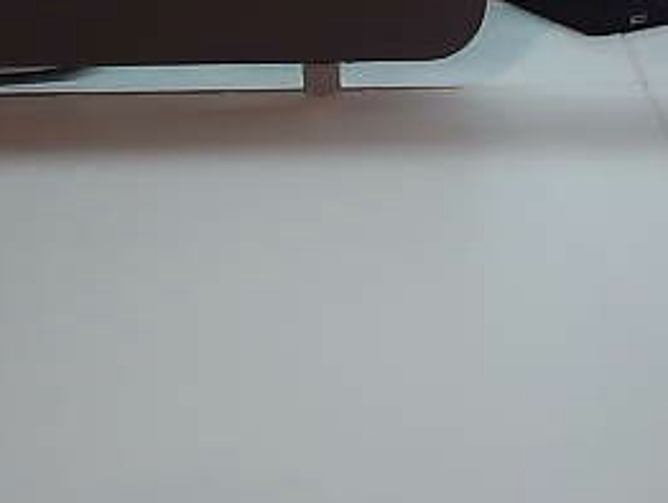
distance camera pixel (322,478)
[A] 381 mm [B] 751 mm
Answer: [A] 381 mm
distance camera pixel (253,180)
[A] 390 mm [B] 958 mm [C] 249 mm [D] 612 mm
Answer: [D] 612 mm
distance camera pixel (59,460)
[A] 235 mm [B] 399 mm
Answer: [B] 399 mm
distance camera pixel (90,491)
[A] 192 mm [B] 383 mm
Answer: [B] 383 mm
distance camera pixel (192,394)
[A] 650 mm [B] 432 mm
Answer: [B] 432 mm
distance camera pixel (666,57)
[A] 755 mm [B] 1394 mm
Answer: [A] 755 mm
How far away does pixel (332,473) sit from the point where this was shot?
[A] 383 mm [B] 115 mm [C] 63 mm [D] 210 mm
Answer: [A] 383 mm
